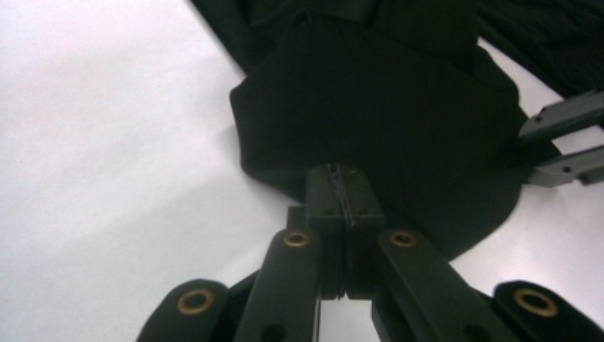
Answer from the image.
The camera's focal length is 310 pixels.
what's the gap in depth from the spot at x=57, y=315 to the spot at x=564, y=44
Measure in centimetres. 16.3 cm
Using depth, how far is the spot at x=227, y=151 from the spot at x=84, y=166 in centimetres? 5.2 cm
How far is the spot at x=527, y=220 from me, looking through this camera in centimetres? 17.2 cm
Please tell me the depth of the spot at x=227, y=151 as seen from the camera. Measure in centimetres. 12.9 cm
the depth at the spot at x=20, y=200 in centimetres? 10.1 cm
Give me the depth of the spot at x=198, y=260. Measure in centimetres. 11.2 cm
Depth of the spot at x=84, y=166 from the viewer in centimetres? 11.2 cm
